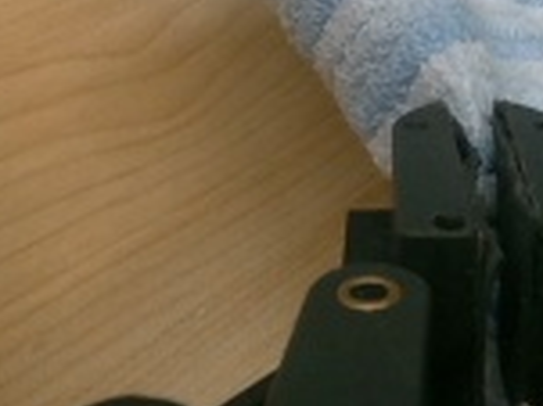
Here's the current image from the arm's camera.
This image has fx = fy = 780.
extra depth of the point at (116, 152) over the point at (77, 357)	1 inch
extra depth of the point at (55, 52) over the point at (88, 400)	2 inches
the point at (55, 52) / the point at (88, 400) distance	4 inches
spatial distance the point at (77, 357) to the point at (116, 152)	2 inches
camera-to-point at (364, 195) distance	7 inches
